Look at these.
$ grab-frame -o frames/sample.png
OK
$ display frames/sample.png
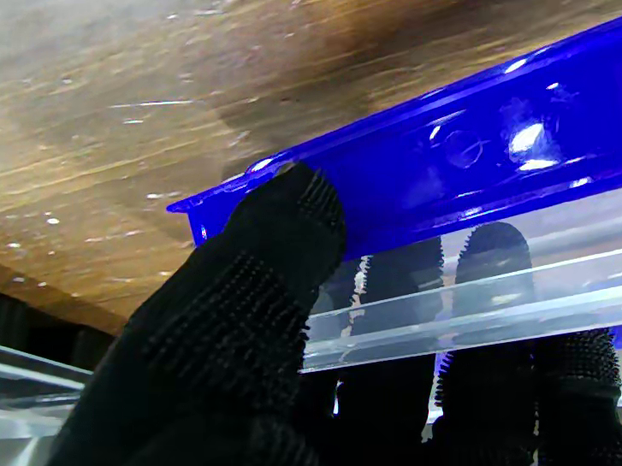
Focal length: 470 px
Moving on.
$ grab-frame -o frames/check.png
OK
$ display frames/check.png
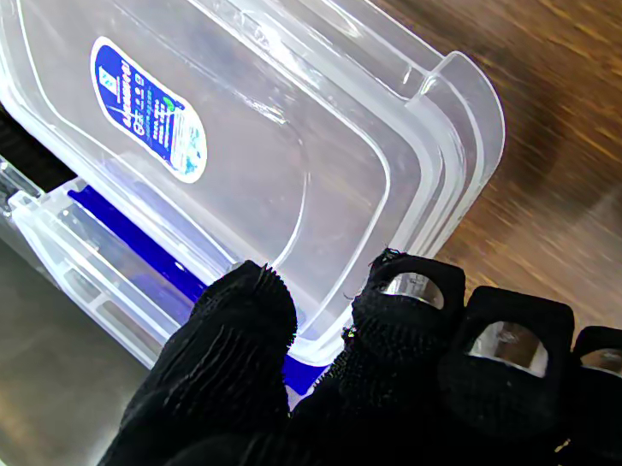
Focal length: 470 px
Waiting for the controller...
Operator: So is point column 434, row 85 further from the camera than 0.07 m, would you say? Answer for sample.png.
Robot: yes
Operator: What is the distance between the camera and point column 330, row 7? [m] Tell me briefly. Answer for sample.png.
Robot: Depth: 0.09 m.
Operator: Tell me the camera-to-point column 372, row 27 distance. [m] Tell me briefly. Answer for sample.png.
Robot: That's 0.10 m.
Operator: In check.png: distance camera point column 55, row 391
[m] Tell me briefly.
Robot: The depth is 0.59 m.
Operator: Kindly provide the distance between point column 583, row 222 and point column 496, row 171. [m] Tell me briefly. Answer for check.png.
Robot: Roughly 0.03 m in a straight line.
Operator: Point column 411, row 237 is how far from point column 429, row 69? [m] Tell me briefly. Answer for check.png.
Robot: They're about 0.05 m apart.
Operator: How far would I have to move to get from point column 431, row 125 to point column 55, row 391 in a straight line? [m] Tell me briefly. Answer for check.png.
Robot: roughly 0.61 m
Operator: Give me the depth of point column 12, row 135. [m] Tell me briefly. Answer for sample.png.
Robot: I'd estimate 0.14 m.
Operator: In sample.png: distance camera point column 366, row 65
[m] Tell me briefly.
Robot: About 0.11 m from the camera.
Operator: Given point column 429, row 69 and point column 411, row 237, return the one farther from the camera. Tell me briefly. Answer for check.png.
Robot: Point column 411, row 237, it's more distant.
